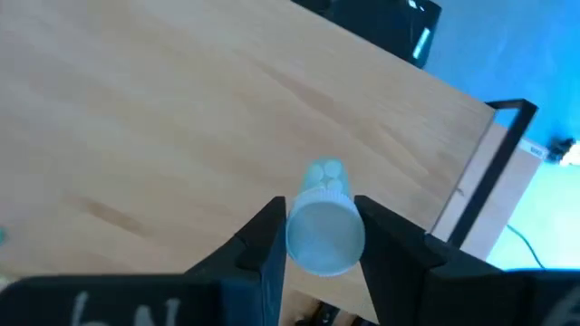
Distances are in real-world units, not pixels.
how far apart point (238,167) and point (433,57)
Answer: 1.014 metres.
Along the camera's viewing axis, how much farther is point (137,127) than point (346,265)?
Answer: 0.127 metres.
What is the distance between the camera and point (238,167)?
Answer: 0.222 metres.
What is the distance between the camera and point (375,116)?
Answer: 0.222 metres.
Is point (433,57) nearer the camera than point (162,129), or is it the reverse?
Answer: Point (162,129).
